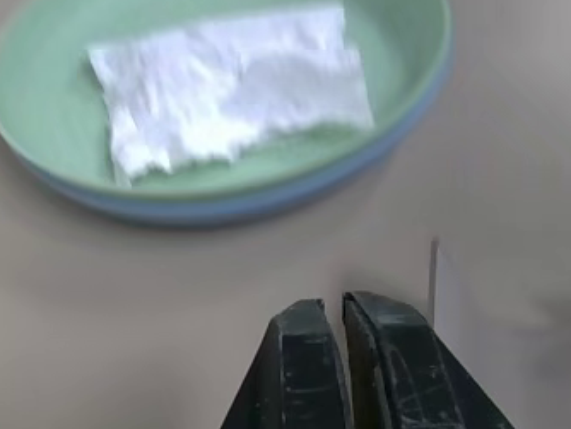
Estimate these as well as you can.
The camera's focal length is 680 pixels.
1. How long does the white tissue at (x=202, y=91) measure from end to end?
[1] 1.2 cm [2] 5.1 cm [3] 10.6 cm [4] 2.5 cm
[3] 10.6 cm
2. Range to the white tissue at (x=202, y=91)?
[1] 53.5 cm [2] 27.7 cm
[2] 27.7 cm
